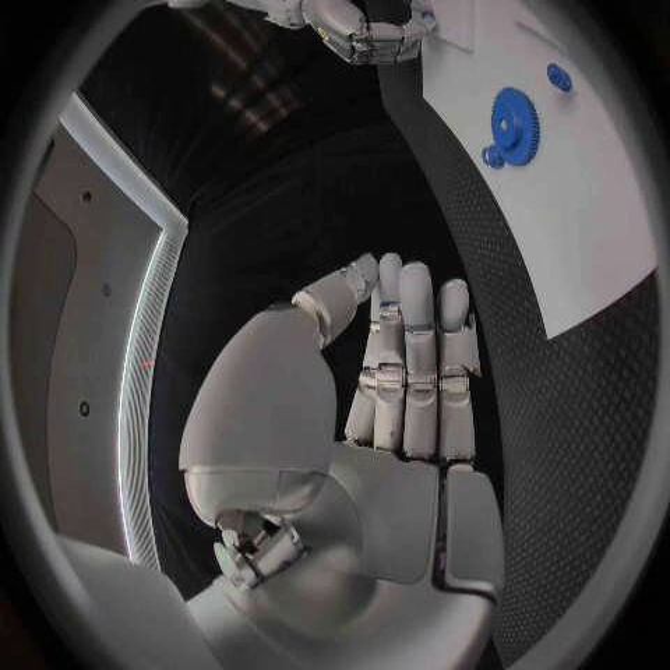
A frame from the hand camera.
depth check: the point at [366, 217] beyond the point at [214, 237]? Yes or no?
No
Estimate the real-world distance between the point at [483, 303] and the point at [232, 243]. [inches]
That's roughly 48.8 in.
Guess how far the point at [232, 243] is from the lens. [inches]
Somewhere near 40.0 in.
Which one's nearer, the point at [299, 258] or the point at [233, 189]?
It looks like the point at [299, 258] is nearer.
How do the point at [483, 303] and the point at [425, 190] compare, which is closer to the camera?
The point at [483, 303] sits closer.
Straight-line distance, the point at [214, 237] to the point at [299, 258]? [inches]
Around 31.3 in.
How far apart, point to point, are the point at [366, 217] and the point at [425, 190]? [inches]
roughly 12.2 in
